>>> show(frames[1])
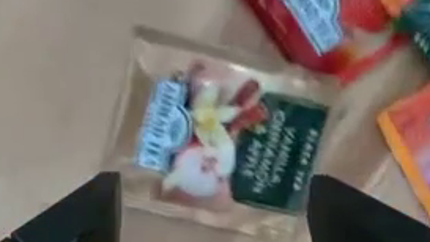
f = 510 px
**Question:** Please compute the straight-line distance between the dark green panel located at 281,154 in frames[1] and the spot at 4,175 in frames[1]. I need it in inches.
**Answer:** 4.0 inches.

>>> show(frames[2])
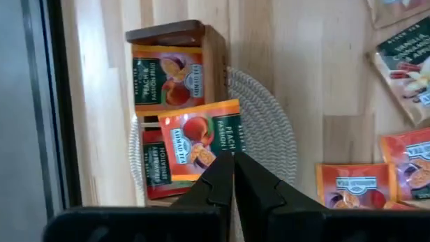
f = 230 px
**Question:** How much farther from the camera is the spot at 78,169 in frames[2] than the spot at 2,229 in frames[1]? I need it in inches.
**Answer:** 5.5 inches.

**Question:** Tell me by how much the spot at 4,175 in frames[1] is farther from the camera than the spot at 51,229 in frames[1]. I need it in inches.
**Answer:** 4.0 inches.

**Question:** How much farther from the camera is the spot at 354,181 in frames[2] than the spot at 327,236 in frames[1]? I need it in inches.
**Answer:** 4.3 inches.

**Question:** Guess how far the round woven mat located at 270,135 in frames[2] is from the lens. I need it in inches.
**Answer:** 9.0 inches.

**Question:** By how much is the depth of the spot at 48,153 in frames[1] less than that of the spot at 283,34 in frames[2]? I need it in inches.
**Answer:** 1.6 inches.

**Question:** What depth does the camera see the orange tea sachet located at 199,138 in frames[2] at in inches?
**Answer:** 7.5 inches.

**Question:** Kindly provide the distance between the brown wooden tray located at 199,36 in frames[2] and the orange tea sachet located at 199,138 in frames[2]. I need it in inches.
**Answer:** 3.4 inches.

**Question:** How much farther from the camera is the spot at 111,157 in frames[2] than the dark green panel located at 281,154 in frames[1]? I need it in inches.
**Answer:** 4.2 inches.

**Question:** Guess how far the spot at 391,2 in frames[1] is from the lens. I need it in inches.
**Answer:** 7.3 inches.

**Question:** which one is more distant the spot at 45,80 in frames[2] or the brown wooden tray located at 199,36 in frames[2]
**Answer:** The spot at 45,80 in frames[2].

